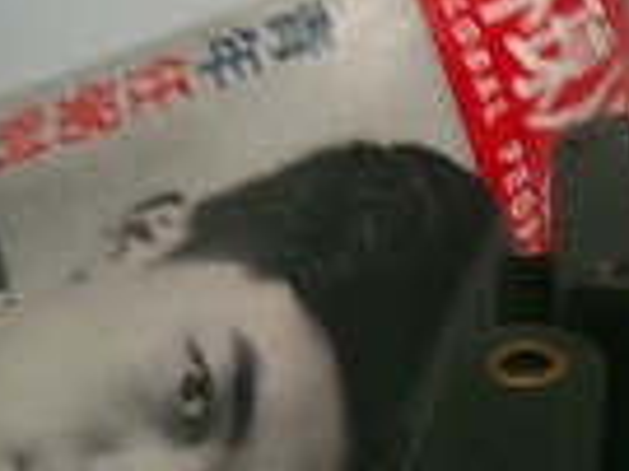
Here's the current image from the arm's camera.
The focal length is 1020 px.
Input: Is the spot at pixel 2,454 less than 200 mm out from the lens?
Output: no
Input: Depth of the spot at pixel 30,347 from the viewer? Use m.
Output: 0.263
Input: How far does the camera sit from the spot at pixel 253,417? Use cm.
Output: 23.5
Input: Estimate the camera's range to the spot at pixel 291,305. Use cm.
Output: 24.3
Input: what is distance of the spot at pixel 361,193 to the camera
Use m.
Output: 0.251
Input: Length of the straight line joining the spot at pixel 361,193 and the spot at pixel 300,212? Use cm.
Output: 1.5
